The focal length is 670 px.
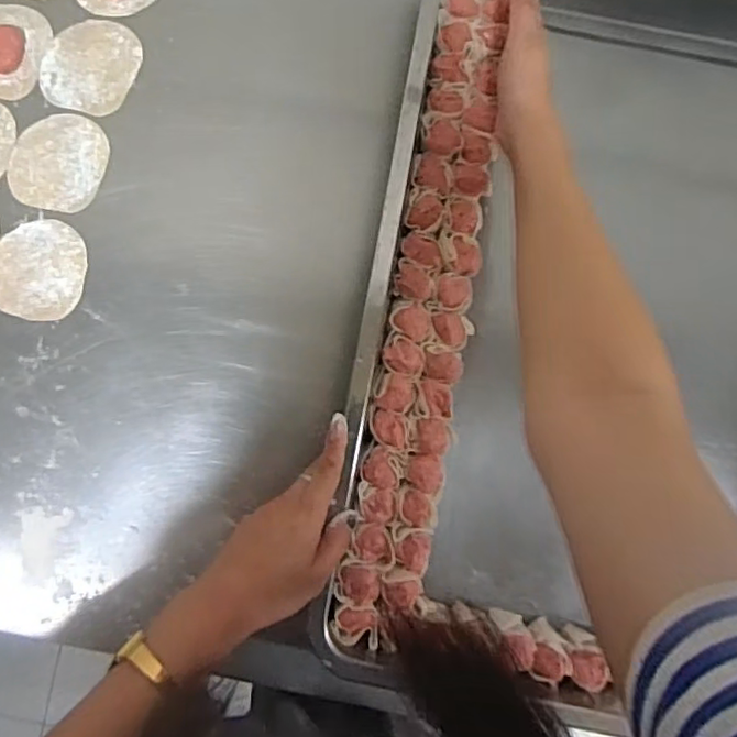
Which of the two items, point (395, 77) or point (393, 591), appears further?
point (395, 77)

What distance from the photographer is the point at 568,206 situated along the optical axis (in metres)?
0.45

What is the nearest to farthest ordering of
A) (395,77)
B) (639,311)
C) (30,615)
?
(639,311)
(30,615)
(395,77)

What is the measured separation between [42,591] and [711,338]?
0.59 m

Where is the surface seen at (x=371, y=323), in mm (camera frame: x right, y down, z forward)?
(-2, -36, 515)

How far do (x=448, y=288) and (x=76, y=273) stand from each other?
11.90 inches

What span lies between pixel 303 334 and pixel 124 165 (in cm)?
20.8

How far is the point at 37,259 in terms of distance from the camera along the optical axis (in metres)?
0.52

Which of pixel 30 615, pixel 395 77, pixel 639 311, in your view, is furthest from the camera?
pixel 395 77

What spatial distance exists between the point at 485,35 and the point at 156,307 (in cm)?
35.0

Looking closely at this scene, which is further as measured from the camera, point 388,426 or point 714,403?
point 714,403

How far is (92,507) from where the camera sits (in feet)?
1.71

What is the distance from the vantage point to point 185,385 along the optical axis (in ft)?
1.75

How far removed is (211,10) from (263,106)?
0.329 ft

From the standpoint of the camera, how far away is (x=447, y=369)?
20.85 inches

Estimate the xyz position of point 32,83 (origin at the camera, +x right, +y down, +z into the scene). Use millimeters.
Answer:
(-290, -246, 522)

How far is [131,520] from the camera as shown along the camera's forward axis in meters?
0.52

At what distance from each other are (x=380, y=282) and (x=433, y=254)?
0.05 m

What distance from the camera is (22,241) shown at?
51.4 centimetres

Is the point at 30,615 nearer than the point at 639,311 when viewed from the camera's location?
No

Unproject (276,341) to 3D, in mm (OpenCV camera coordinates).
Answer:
(-80, -24, 551)

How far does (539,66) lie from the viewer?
48.7 cm

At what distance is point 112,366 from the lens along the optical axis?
524mm
